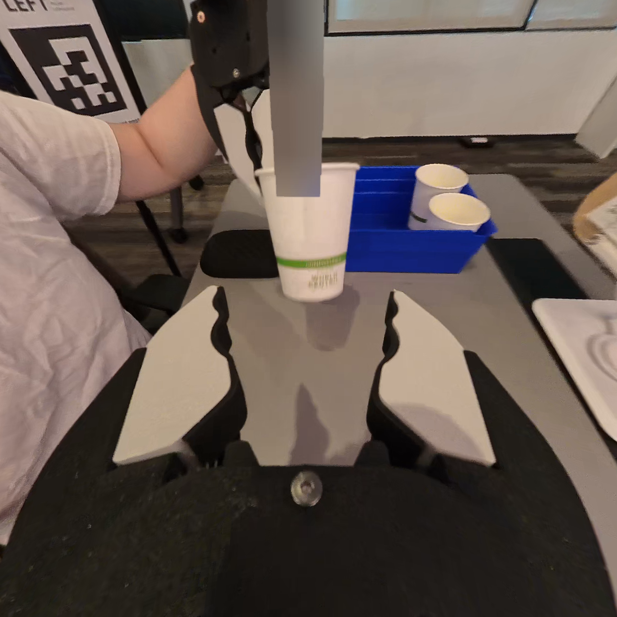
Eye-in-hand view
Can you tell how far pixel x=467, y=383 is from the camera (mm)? 76 mm
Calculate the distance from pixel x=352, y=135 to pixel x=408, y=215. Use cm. 251.0 cm
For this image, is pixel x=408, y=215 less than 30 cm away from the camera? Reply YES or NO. NO
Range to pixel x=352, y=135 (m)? 2.576 m
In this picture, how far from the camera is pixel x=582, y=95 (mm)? 2293 mm
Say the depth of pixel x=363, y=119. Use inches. 97.3 in
